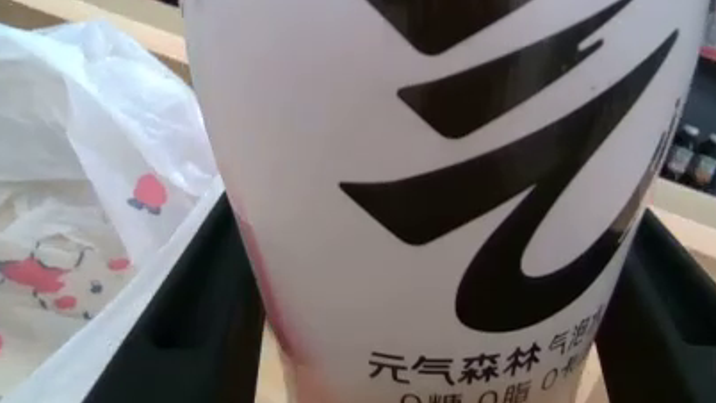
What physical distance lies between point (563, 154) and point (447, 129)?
0.014 meters

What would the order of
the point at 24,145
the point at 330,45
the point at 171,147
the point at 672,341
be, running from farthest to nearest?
the point at 24,145, the point at 171,147, the point at 672,341, the point at 330,45

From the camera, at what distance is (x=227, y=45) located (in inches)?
2.50

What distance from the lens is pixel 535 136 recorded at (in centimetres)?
6.2

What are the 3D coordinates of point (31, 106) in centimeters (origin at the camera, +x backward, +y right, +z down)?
(-41.0, -22.8, -6.7)

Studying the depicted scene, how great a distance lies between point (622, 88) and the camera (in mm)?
62

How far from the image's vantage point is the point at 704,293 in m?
0.086

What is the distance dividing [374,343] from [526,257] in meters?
0.023

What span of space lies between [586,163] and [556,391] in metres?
0.041

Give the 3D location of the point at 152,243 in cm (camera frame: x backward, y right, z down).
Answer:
(-39.3, -13.8, 2.8)

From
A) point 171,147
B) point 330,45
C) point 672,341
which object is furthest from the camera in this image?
point 171,147

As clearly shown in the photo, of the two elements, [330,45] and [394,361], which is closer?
[330,45]

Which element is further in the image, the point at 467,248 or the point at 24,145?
the point at 24,145

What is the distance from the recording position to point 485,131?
61 mm

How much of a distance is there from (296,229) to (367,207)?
0.011m

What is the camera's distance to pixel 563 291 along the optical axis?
0.075 meters

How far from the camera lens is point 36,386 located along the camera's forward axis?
0.266m

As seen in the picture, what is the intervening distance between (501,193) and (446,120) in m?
0.011

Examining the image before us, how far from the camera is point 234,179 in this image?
7.6 centimetres

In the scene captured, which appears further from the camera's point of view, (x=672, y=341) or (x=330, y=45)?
(x=672, y=341)

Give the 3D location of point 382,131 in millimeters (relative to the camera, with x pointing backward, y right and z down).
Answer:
(-61, 2, -7)

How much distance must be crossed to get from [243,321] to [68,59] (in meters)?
0.339

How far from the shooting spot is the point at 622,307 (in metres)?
0.093
